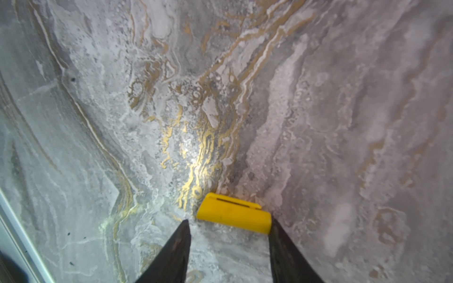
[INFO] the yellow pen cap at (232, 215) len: 4 cm.
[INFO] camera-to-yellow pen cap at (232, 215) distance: 9 cm.
